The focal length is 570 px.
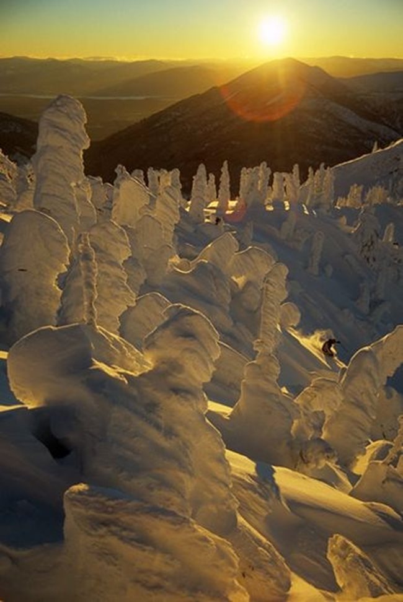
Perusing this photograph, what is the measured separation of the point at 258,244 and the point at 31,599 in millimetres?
51966

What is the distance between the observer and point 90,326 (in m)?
11.4

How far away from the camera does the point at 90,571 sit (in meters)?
7.09

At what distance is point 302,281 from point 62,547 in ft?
173

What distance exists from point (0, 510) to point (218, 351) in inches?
165

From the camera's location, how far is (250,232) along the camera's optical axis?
57156 mm

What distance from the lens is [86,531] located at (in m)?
6.96

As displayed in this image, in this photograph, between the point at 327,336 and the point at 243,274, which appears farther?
the point at 327,336

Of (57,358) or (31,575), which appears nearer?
(31,575)

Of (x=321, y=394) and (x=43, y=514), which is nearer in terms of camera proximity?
(x=43, y=514)

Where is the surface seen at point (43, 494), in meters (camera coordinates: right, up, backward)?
(-2.27, -2.77, -8.20)

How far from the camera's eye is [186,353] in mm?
9539

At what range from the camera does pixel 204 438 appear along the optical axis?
9.74m

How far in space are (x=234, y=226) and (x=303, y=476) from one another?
4994 centimetres

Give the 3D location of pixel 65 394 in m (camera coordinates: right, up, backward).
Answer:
(-2.13, -1.47, -8.97)

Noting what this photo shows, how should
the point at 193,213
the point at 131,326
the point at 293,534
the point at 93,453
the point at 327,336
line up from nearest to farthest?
the point at 93,453 → the point at 293,534 → the point at 131,326 → the point at 327,336 → the point at 193,213

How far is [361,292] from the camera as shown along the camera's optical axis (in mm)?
65000

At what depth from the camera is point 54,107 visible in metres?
24.1

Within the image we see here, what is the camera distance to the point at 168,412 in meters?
9.27

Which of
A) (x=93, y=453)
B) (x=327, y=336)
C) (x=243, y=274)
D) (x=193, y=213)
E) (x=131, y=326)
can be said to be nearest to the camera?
(x=93, y=453)

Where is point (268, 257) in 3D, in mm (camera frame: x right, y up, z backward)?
(4170, 2671, -35469)

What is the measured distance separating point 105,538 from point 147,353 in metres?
3.44

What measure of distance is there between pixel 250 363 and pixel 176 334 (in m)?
8.09
